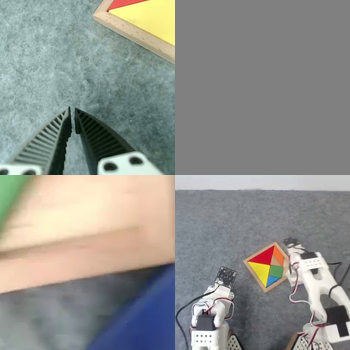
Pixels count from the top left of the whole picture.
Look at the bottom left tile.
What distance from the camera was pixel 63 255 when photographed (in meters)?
0.115

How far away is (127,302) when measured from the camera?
0.423 feet

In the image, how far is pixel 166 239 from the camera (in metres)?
0.112

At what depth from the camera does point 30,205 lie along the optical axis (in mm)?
118

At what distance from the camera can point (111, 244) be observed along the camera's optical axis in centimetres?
11.4

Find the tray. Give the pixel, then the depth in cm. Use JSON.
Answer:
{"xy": [79, 262], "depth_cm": 11.6}

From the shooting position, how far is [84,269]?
11.6cm

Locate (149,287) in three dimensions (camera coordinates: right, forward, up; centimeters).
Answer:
(2.0, 12.4, -0.8)

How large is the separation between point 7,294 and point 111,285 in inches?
1.35

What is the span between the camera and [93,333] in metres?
0.133

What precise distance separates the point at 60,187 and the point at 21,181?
0.013 metres

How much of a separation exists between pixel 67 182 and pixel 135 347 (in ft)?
0.184

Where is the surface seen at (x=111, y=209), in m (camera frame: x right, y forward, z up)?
(0.007, 0.118, 0.016)

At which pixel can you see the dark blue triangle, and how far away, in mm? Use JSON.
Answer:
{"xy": [163, 324], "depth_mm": 123}

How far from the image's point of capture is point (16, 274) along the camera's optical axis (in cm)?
11.8
